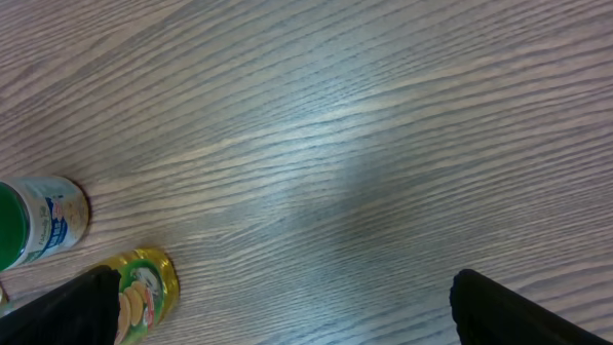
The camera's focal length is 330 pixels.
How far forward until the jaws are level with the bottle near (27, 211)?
roughly 122 mm

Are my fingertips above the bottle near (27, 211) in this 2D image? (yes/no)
no

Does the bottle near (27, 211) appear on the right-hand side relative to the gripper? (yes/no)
no

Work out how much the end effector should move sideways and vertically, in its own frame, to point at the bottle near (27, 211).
left by 186 mm, then down by 55 mm

